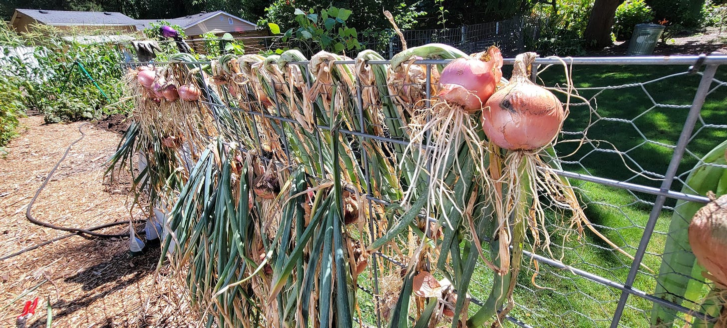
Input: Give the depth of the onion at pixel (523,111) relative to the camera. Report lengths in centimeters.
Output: 44.1
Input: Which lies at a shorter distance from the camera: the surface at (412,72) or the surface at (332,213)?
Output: surface at (412,72)
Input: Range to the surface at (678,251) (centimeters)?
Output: 48.2
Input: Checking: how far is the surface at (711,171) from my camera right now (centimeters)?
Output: 46.5
